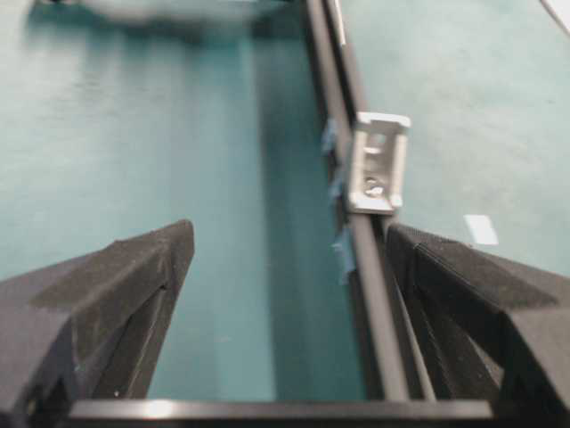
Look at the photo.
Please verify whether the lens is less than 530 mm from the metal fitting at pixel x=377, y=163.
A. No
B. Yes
B. Yes
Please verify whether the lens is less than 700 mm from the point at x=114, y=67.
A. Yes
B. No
A. Yes
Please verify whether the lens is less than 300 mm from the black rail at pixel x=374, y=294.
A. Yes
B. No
A. Yes
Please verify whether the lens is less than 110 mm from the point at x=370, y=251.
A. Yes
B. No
B. No
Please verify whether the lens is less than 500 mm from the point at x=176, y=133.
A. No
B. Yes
B. Yes
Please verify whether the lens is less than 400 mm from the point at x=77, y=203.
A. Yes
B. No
A. Yes
